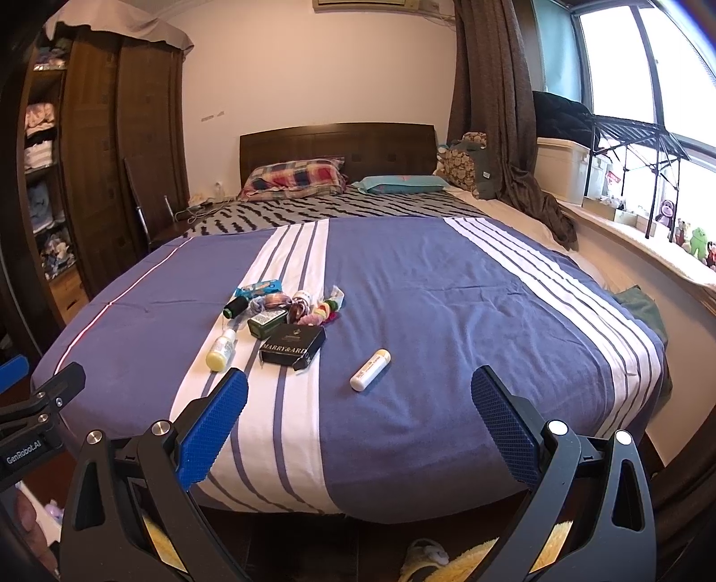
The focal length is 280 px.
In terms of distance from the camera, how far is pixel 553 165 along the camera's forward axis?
1024 mm

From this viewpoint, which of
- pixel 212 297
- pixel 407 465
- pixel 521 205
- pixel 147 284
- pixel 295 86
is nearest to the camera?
pixel 407 465

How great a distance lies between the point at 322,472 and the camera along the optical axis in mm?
253

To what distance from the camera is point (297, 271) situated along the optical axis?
2.067 feet

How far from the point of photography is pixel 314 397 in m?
0.303

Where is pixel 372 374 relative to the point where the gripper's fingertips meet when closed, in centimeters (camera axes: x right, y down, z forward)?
(1.6, 5.7, 18.5)

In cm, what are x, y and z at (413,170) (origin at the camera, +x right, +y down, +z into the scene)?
(41.8, -92.7, 189.4)

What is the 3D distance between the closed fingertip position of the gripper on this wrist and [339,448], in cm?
18.4

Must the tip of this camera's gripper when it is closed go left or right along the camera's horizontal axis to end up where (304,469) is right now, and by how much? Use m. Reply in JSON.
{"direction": "left", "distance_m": 0.060}

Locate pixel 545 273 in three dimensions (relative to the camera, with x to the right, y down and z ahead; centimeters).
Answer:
(48.5, -5.5, 59.1)

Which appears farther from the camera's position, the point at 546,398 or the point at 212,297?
the point at 212,297

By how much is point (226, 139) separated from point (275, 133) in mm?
432

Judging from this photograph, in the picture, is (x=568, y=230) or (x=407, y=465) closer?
(x=407, y=465)

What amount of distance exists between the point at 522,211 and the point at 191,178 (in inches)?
94.94

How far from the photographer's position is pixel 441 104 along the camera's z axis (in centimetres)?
169.9

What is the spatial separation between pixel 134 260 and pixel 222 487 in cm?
174.3

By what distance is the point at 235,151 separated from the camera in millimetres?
1811

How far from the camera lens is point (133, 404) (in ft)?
0.904

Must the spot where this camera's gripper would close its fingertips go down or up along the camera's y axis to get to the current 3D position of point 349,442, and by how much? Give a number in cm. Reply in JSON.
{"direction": "down", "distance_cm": 12.1}

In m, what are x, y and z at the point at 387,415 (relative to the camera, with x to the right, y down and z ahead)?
(0.033, 0.133, 0.283)

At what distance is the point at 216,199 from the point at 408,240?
1.831 meters

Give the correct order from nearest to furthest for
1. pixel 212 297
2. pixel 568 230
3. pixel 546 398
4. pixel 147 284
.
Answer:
pixel 546 398 < pixel 212 297 < pixel 147 284 < pixel 568 230

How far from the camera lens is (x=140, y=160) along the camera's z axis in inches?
48.93

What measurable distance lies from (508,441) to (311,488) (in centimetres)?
27.0

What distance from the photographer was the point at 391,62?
5.011 ft

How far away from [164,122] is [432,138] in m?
2.104

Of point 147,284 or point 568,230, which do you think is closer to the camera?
point 147,284
